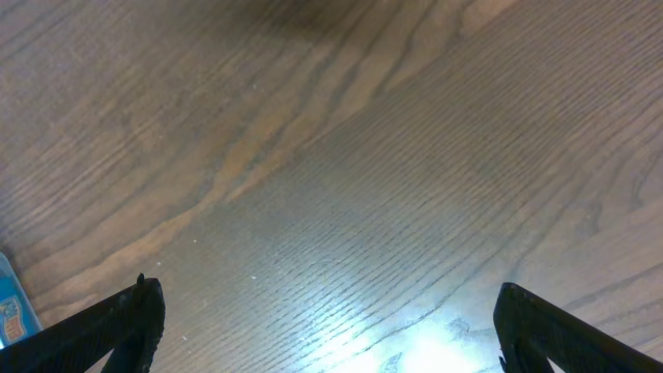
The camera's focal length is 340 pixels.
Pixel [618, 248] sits 10 in from the camera.
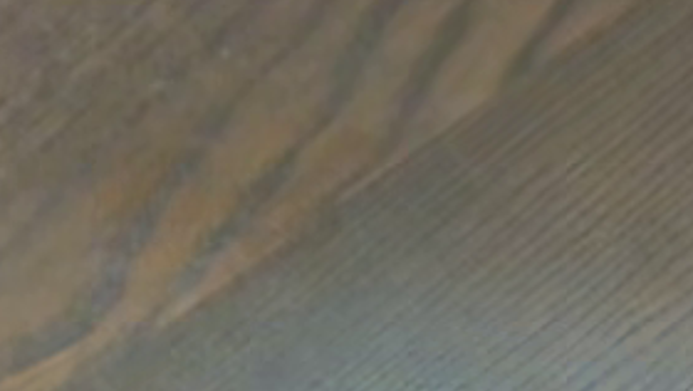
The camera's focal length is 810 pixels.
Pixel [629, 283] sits 10 in from the camera.
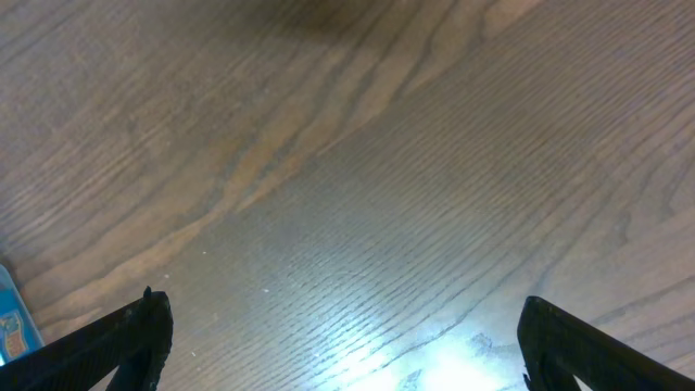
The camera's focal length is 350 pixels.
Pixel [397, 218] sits 10 in from the camera.
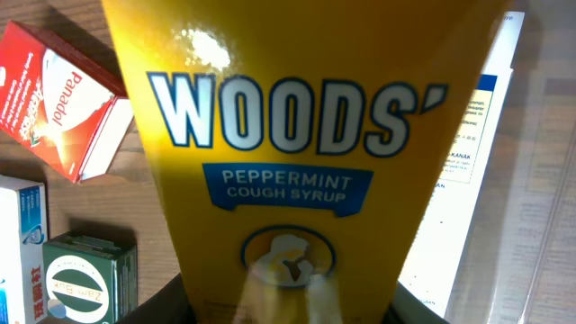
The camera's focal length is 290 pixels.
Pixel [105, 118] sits 7 in from the camera.
